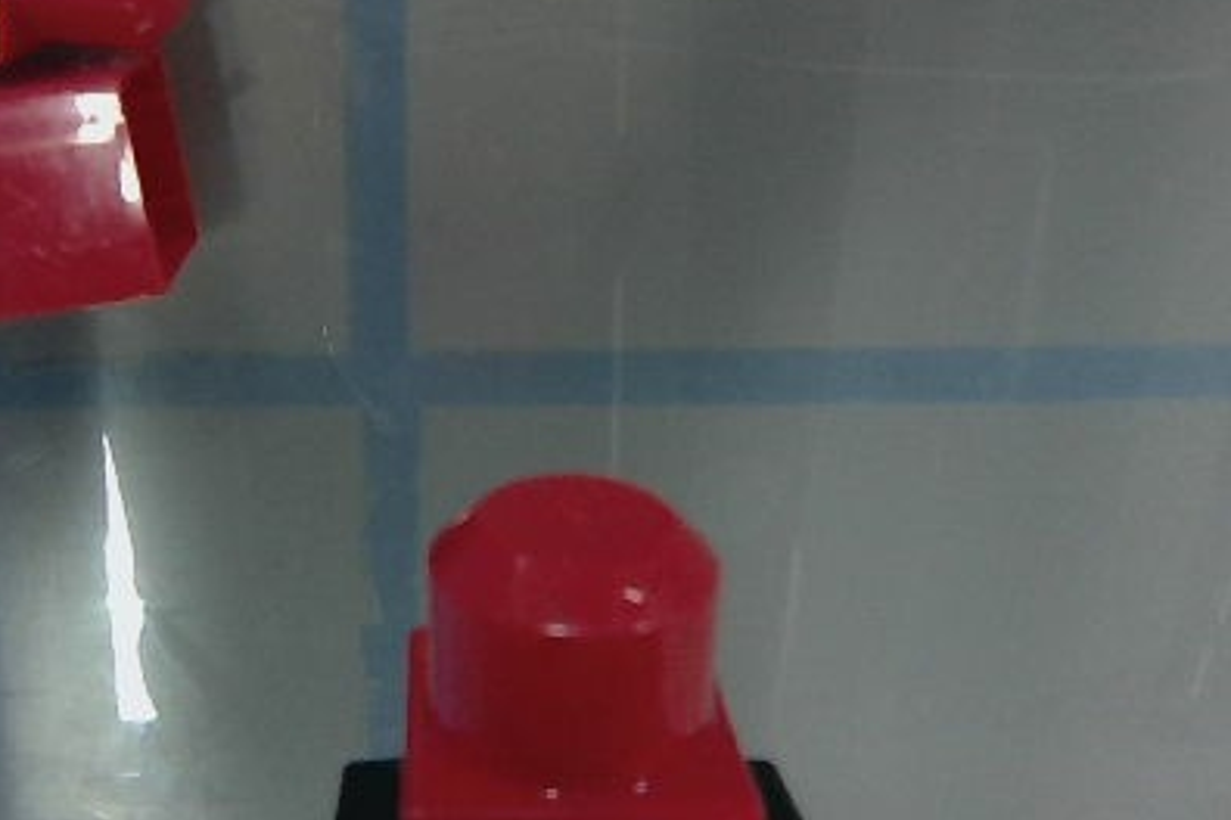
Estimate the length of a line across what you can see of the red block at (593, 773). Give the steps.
Physical size ≈ 3.0 cm
Endpoints: (405, 773), (747, 773)
Apparent size = 747 − 405 = 342 px
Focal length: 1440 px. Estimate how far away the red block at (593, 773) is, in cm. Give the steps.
Depth = focal length × physical size ÷ apparent size = 1440 × 3.0 ÷ 342 = 12.6 cm
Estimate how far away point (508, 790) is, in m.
0.126
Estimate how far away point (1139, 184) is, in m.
0.237
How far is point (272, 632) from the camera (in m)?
0.252
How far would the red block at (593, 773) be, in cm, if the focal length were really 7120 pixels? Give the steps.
Depth = focal length × physical size ÷ apparent size = 7120 × 3.0 ÷ 342 = 62.5 cm
